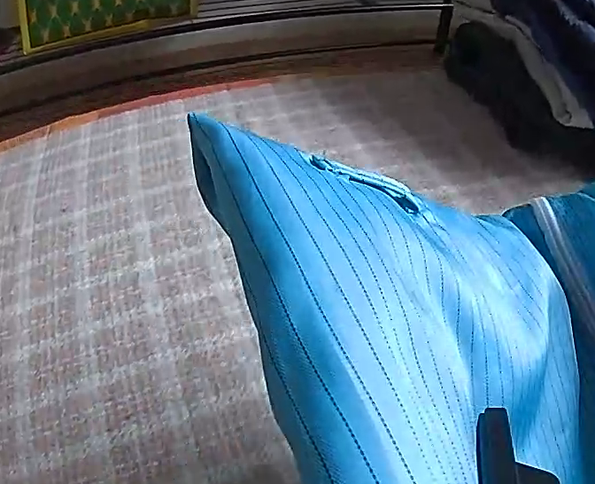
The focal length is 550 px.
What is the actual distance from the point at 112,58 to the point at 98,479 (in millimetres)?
1151

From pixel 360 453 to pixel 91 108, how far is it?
3.905ft

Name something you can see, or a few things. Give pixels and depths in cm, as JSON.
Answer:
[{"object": "blue striped garment", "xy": [421, 345], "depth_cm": 9.2}]

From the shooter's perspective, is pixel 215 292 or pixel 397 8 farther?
pixel 397 8

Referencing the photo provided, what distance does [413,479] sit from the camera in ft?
0.220

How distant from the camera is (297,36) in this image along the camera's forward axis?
54.10 inches

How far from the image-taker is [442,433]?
3.15 inches

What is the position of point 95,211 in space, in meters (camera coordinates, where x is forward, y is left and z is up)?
(0.414, 0.163, 0.026)

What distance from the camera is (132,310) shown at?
339mm

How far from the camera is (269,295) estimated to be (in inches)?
3.32

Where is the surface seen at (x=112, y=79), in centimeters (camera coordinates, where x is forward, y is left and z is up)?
(120.1, 45.5, 37.6)

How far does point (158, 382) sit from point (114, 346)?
0.042m

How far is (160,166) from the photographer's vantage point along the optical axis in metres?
0.453

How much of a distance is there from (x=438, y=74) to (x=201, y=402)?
474 mm

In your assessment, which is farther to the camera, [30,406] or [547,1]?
[547,1]

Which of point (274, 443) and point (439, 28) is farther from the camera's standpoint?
point (439, 28)

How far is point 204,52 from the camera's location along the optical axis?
127.2cm

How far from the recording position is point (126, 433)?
0.277m
